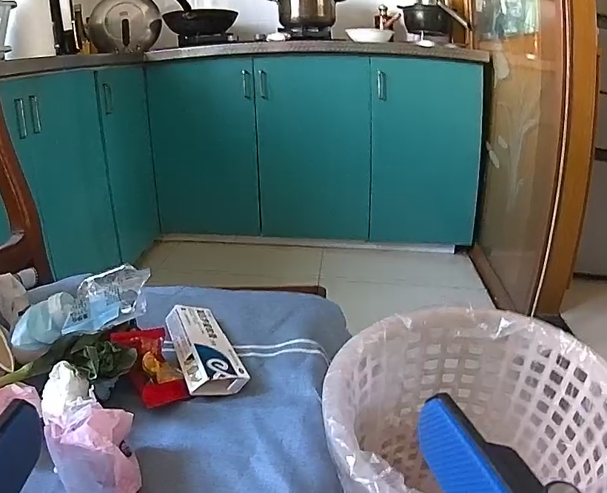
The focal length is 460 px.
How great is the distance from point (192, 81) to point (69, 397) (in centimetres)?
149.2

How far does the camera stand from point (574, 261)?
128.8cm

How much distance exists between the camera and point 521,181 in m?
1.265

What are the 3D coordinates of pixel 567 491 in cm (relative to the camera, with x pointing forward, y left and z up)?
(6.9, -5.5, -4.6)

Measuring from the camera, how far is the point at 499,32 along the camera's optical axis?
4.524 feet

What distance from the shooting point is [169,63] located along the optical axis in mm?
1572

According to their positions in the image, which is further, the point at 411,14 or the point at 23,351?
the point at 411,14

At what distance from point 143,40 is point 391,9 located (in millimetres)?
1117

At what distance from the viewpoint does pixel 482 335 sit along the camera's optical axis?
437mm

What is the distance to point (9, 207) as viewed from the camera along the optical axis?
0.532m

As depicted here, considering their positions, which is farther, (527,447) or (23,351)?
(527,447)

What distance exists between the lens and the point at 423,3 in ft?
5.660

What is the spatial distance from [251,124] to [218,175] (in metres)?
0.238

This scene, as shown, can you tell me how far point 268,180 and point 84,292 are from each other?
1383mm

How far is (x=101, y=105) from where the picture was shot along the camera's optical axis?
1296 millimetres

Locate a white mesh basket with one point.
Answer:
[581, 389]

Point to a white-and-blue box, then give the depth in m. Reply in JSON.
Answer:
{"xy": [206, 360], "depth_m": 0.400}

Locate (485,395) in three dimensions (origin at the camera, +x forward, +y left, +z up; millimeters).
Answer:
(451, -203, -157)

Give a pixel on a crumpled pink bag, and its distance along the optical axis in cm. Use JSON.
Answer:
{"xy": [92, 457], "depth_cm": 25.4}

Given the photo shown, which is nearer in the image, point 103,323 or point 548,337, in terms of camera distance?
point 103,323
